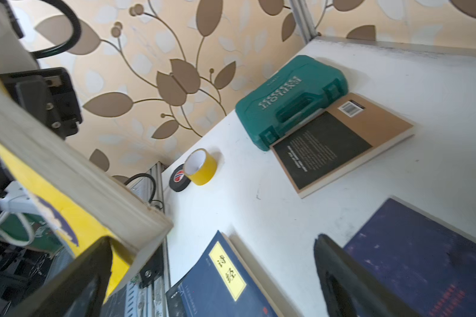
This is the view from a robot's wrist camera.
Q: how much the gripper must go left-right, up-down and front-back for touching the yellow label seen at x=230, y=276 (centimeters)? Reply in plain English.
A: 3.6 centimetres to the right, 26.5 centimetres down and 14.1 centimetres forward.
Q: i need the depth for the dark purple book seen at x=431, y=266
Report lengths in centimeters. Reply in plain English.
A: Its depth is about 22.1 centimetres.
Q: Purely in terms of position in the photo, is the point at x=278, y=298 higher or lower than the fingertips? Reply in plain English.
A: The point at x=278, y=298 is lower in the photo.
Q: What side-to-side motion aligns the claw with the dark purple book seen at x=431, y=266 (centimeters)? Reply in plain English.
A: That's 24.5 centimetres to the right.
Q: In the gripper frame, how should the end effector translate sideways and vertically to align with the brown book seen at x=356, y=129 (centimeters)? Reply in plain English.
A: In the gripper frame, pointing the fingers straight at the brown book seen at x=356, y=129 calls for a shift of 27.3 centimetres to the right and 7.3 centimetres down.
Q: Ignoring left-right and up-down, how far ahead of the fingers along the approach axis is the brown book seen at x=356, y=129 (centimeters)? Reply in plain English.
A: That'd be 27.9 centimetres.
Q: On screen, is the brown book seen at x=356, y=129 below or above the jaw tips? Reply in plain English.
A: The brown book seen at x=356, y=129 appears above the jaw tips in the picture.
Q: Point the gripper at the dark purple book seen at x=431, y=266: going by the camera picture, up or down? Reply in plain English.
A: Head down to aim at the dark purple book seen at x=431, y=266.
